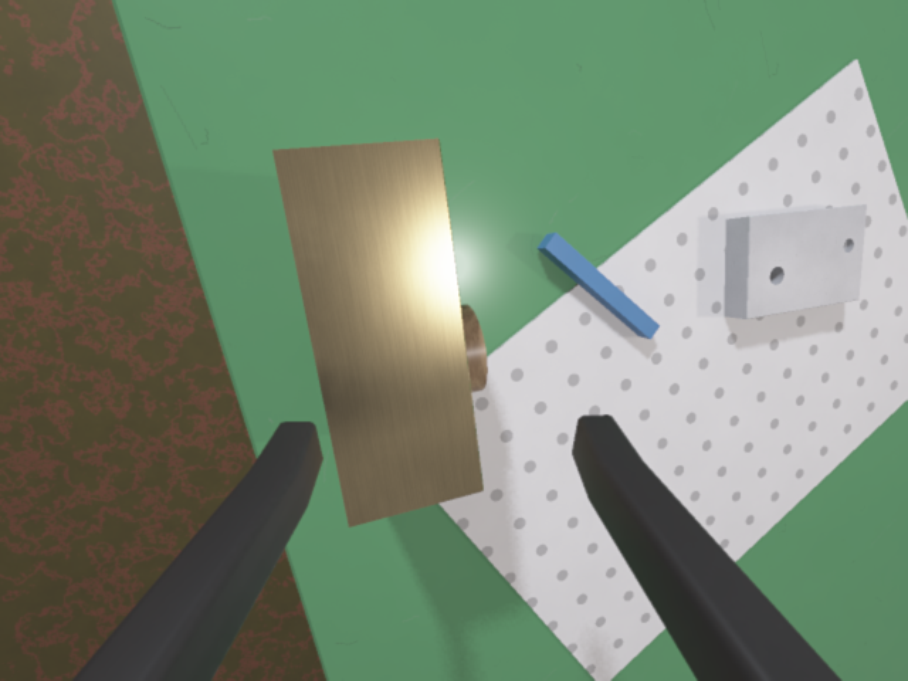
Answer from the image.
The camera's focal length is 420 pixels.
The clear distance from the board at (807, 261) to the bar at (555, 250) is 5.9 cm.
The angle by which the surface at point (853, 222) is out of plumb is 90 deg.
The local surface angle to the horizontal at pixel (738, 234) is 90 deg.
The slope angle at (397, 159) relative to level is 0 deg.
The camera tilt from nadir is 18 deg.
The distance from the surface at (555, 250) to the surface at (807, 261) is 17.6 cm.
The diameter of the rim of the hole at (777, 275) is 1.2 cm.
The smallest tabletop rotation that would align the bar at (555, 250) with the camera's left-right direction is 37 deg.
